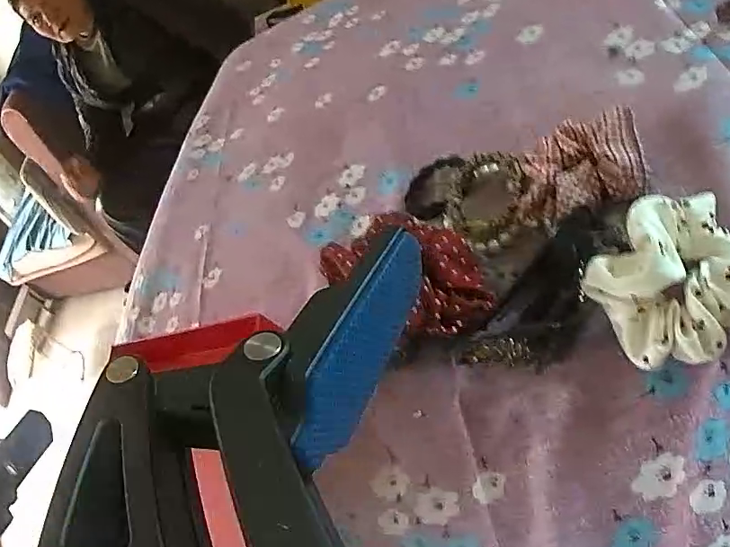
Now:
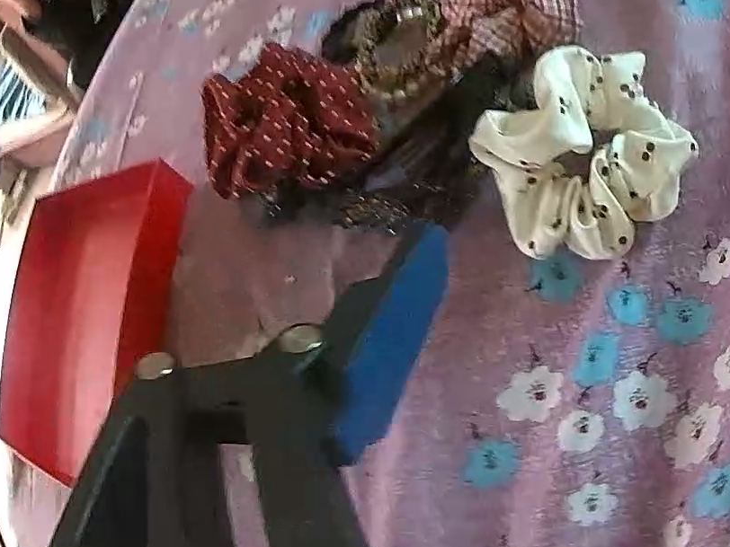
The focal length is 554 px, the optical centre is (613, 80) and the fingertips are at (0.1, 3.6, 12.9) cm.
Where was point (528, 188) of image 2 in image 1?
[638, 316]
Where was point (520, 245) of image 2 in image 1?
[634, 361]
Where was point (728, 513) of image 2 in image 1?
out of view
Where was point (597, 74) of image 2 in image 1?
[680, 217]
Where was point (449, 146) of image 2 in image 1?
[559, 289]
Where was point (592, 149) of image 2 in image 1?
[685, 277]
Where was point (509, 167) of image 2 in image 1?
[620, 301]
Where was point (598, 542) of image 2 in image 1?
out of view
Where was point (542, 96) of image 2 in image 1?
[639, 240]
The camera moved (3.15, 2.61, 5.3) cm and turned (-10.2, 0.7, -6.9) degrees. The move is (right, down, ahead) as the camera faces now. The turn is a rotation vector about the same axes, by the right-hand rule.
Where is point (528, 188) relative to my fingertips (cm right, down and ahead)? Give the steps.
In image 1: (638, 316)
Lens distortion: noticeable, but triangulation still works here
With the camera's turn undone = (638, 316) rotated by (10.2, -0.7, 6.9) degrees = (609, 208)
Shift in x = 609 − 528 = 81 px
Pixels from centre = 609 − 613 = -4 px
Depth = (focal length × move right − pixels from centre × move ahead) / shift = (554 × 3.15 − (-4) × 5.3) / 81 = (1745.1 − (-21.2)) / 81 = 1766.3 / 81 = 21.8 cm
Right of the camera = (x − centre x) × depth / focal length = (528 − 613) × 21.8 / 554 = -3.3 cm
Down from the camera = (y − centre y) × depth / focal length = (188 − 80) × 21.8 / 554 = 4.2 cm
Offset = (right, down, depth) − fingertips = (-3.3, 4.2, 21.8) − (0.1, 3.6, 12.9) = (-3.4, 0.6, 8.9) cm
Between the fingers? no
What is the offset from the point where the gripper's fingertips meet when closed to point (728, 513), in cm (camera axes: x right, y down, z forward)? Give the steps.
In image 1: out of view, so can't triangulate
Estimated depth ≈ 14.3 cm
Right of the camera ≈ 3.9 cm
Down from the camera ≈ 14.8 cm
Offset = (right, down, depth) − fingertips = (3.9, 14.8, 14.3) − (0.1, 3.6, 12.9) = (3.8, 11.2, 1.4) cm
Between the fingers? no
